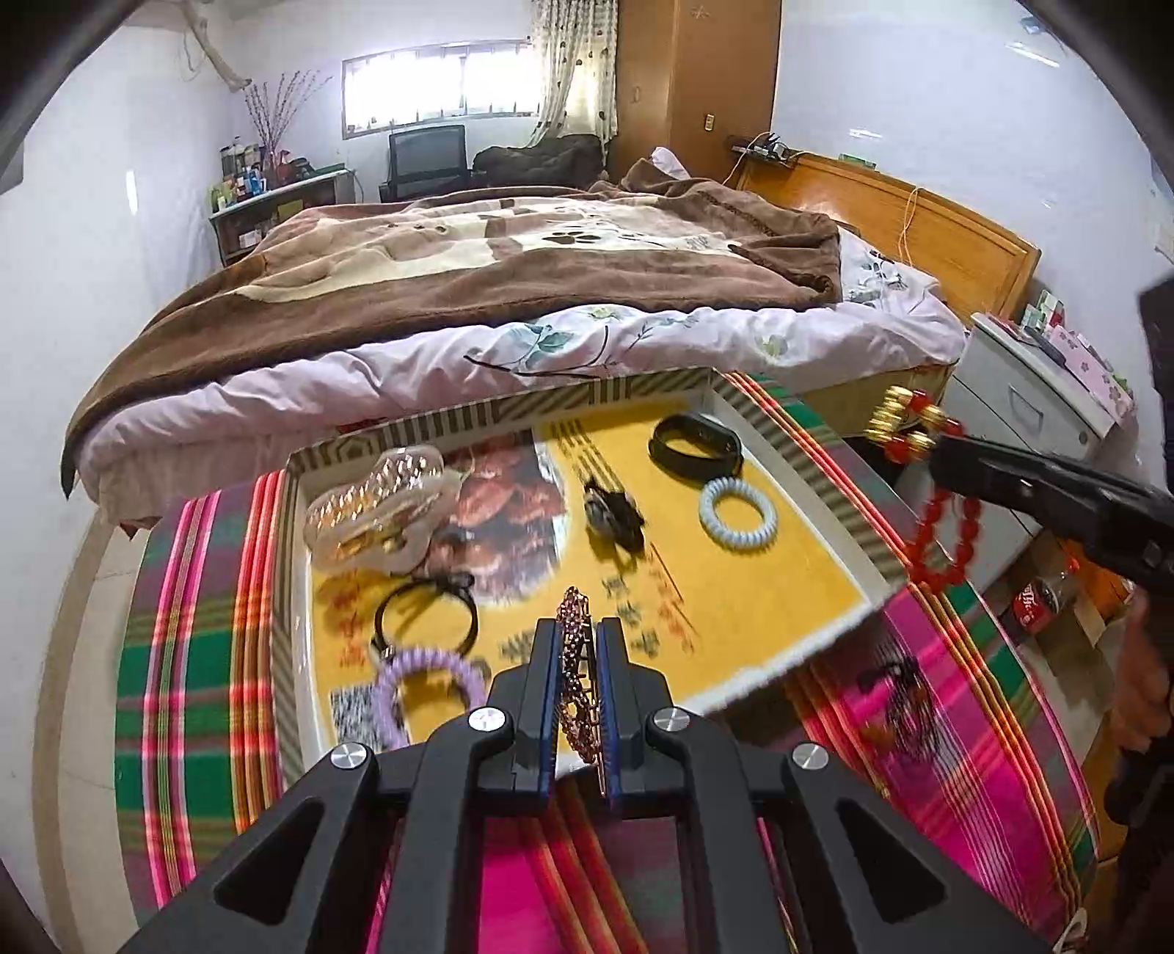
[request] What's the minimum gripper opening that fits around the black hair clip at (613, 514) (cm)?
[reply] Roughly 3.6 cm.
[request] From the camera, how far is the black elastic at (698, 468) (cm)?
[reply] Estimated at 28.9 cm.
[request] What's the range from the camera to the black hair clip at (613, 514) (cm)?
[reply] It's about 24.8 cm away.
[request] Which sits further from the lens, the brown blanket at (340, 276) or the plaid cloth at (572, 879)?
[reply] The brown blanket is more distant.
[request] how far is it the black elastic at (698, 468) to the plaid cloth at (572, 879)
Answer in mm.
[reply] Roughly 247 mm in a straight line.
